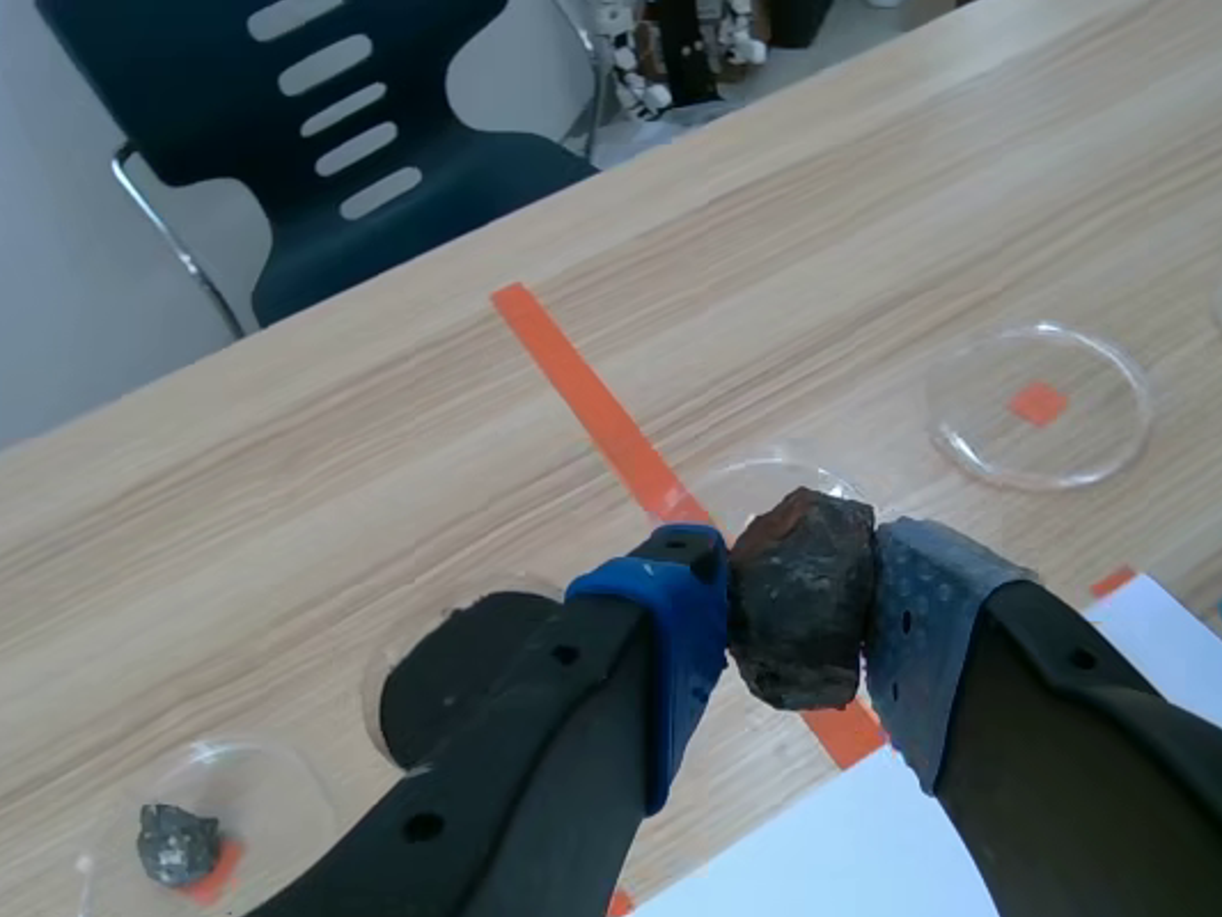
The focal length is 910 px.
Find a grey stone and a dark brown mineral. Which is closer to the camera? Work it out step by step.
Grey stone: pixel (184, 842), depth ≈ 30.5 cm
Dark brown mineral: pixel (805, 599), depth ≈ 13.5 cm
Depths: 13.5 < 30.5
Closer: dark brown mineral
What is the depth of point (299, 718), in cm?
34.8
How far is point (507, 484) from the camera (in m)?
0.404
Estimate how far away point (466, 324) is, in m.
0.472
